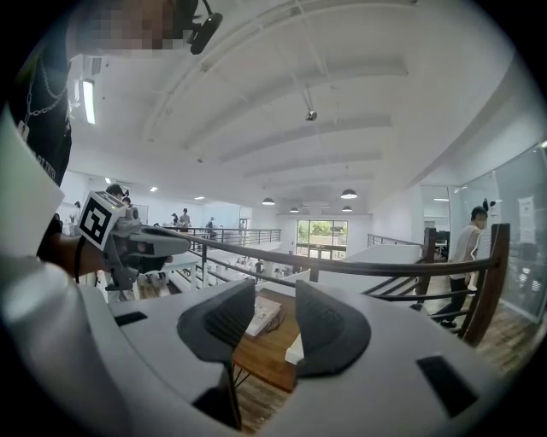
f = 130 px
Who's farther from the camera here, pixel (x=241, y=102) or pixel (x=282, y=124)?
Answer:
Pixel (x=282, y=124)
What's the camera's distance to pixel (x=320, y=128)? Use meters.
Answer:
About 2.96 meters
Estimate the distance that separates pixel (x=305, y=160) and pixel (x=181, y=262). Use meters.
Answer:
About 4.93 meters
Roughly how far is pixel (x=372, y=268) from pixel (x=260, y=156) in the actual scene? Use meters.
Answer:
About 4.84 meters
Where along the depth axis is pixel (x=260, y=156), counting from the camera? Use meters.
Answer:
About 4.59 meters
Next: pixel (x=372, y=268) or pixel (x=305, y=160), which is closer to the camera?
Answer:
Pixel (x=372, y=268)
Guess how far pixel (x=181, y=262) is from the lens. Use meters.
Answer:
About 1.33 meters
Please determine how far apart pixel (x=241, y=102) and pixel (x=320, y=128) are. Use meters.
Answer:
About 2.08 meters
